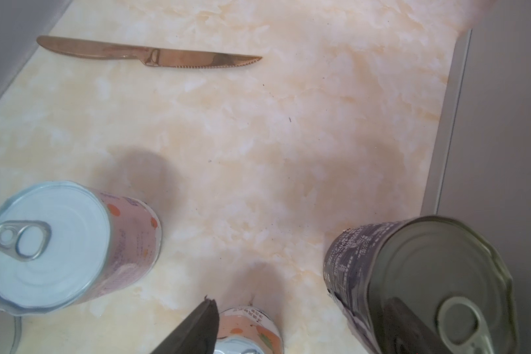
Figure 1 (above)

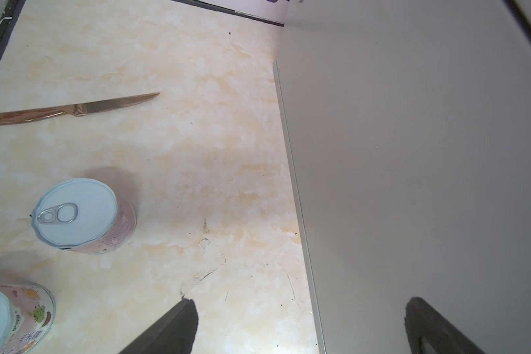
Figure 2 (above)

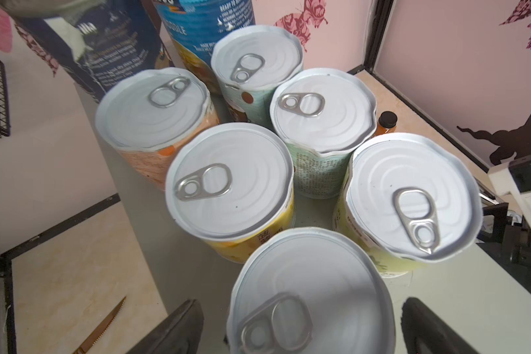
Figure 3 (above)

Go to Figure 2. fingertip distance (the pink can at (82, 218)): 11 inches.
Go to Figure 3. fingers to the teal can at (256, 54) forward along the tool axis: 6 inches.
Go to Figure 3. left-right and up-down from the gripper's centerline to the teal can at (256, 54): Left 1 inch / up 4 inches.
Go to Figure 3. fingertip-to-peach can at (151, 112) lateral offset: Left 4 inches.
